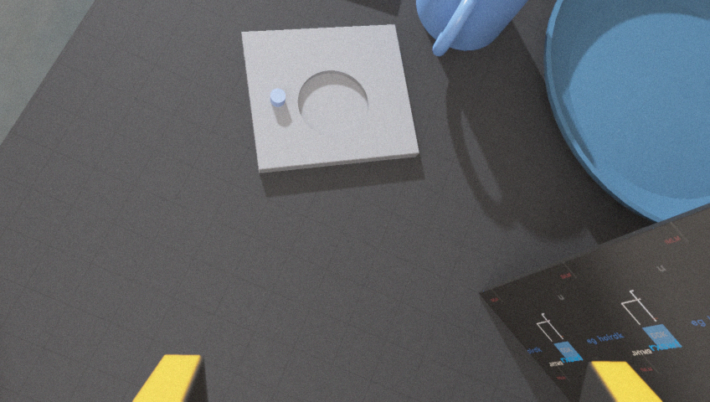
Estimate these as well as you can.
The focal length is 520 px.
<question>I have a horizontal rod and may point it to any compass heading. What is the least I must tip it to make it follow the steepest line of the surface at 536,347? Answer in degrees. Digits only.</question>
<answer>75</answer>
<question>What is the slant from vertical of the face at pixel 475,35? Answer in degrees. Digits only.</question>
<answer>0</answer>
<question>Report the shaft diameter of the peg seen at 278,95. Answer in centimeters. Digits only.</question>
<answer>1.1</answer>
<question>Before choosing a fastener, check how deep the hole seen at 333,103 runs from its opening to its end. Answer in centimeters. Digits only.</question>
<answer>0.5</answer>
